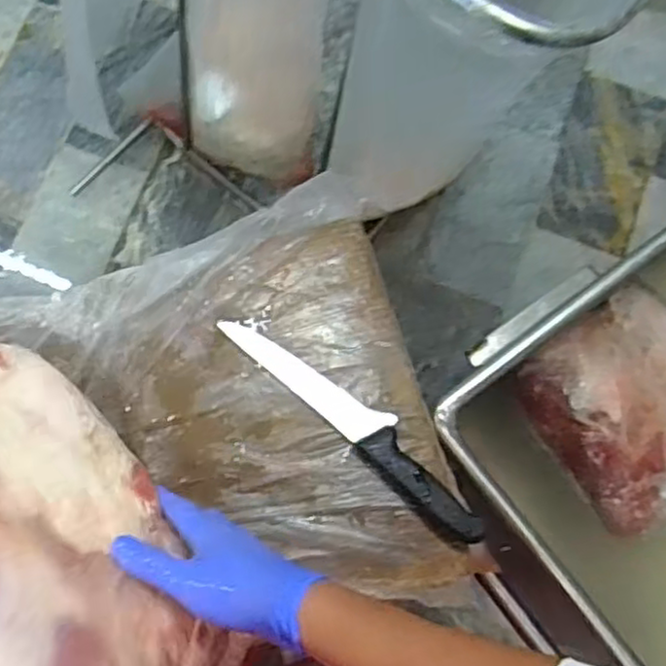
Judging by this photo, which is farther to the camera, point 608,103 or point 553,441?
point 608,103

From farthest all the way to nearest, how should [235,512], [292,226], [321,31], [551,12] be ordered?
[321,31] > [551,12] > [292,226] > [235,512]

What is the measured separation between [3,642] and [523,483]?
880 mm

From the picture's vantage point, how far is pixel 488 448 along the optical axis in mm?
1136

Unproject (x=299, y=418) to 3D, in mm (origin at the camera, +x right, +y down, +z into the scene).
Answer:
(-34, 82, 688)

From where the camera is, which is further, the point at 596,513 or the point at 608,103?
the point at 608,103

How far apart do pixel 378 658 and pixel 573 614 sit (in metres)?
0.433

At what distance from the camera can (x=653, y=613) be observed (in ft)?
3.597

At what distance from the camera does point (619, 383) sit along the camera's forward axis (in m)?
1.109

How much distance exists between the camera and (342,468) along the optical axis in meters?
0.680

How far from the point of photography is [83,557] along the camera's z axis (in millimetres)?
466

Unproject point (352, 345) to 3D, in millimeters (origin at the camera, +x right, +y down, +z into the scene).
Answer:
(15, 13, 709)

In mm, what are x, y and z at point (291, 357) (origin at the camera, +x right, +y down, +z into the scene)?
(-44, 25, 705)

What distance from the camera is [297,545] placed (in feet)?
2.144

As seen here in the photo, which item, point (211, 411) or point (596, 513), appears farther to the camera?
point (596, 513)

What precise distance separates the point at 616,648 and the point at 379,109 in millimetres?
772

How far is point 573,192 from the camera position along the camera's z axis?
1.603 meters

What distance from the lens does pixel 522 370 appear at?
3.635 ft

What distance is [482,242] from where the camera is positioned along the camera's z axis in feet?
5.105

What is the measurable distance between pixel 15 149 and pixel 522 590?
1251mm

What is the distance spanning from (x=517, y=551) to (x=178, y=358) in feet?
1.398

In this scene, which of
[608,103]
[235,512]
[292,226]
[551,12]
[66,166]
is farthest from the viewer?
[608,103]

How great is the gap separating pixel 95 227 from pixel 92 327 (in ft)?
2.710
